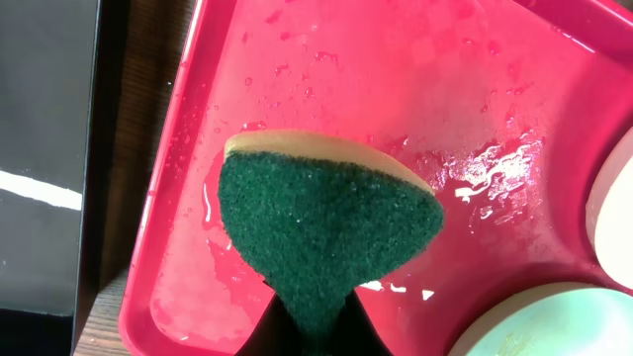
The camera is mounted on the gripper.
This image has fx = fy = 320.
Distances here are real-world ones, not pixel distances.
distance the spot at (386, 223) to the spot at (360, 318) = 2.1 cm
depth at the spot at (432, 104) = 17.5 cm
the spot at (441, 119) depth = 17.9 cm
point-to-point distance the spot at (209, 17)–the spot at (490, 272) = 23.7 cm
